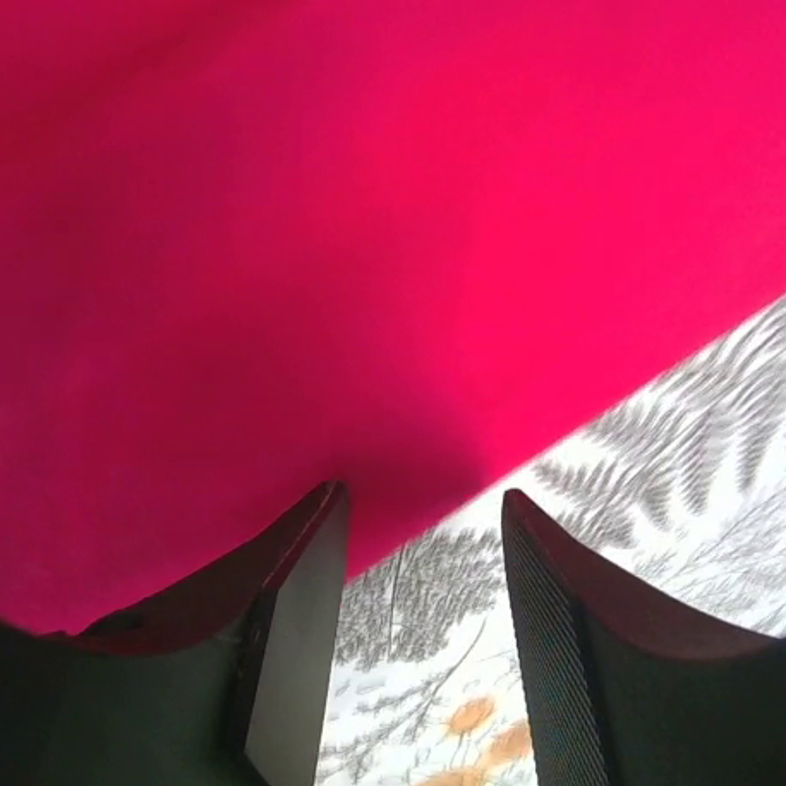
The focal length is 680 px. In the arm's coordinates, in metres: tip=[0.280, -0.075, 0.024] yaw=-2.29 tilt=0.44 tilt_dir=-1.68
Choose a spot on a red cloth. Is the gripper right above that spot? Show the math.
Red cloth: at (230, 253)
Where the gripper would land: (402, 468)
Gap right in the picture: about -0.030 m
Gap up in the picture: about 0.057 m
Picture right, in the arm's axes = (cos(yaw), sin(yaw)) = (cos(-2.29), sin(-2.29)) = (-0.659, -0.752)
Picture up, in the arm's axes = (-sin(yaw), cos(yaw)) = (0.752, -0.659)
Move = gap right * picture right + gap up * picture up = -0.030 * (-0.659, -0.752) + 0.057 * (0.752, -0.659) = (0.063, -0.015) m
Target = tip + move = (0.280, -0.075) + (0.063, -0.015) = (0.343, -0.090) m
Length of the move = sqrt(0.063^2 + (-0.015)^2) = 0.065 m
Lined up (within 0.02 m)? 0.065 >= 0.02, so no
